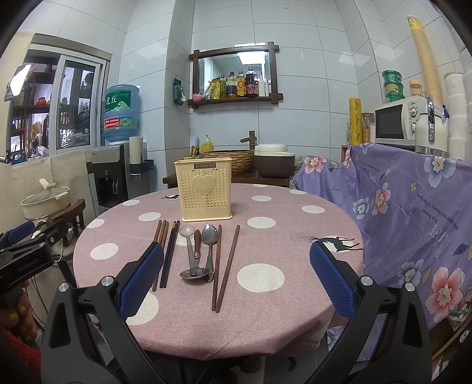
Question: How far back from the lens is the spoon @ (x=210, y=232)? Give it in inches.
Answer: Approximately 14.1 in.

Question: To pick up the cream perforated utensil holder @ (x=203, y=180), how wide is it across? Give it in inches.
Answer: 5.1 in

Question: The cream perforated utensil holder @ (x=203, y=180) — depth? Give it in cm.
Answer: The cream perforated utensil holder @ (x=203, y=180) sits about 43.2 cm away.

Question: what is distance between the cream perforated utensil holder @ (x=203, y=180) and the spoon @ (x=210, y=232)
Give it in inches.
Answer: Somewhere around 5.3 in.

